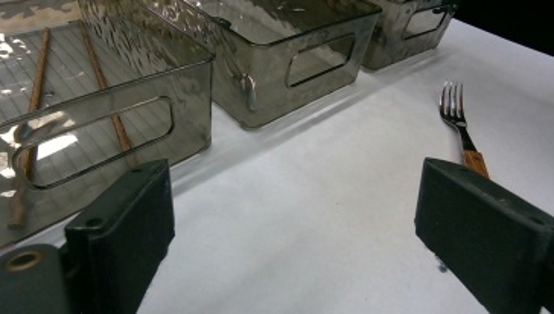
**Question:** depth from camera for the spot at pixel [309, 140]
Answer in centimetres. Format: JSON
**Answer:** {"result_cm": 27.5}

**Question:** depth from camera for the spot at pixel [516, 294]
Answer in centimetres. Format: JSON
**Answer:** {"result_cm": 6.8}

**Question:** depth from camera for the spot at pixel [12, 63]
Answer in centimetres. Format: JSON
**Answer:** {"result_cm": 29.4}

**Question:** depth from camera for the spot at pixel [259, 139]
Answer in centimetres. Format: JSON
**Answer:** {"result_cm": 26.7}

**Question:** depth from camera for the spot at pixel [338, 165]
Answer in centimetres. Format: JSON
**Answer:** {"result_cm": 25.8}

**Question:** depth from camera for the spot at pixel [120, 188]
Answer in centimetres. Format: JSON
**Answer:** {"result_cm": 7.9}

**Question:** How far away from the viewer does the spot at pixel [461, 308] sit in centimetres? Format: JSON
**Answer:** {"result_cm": 18.8}

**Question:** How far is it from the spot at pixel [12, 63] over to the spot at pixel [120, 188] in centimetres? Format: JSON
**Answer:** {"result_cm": 31.2}

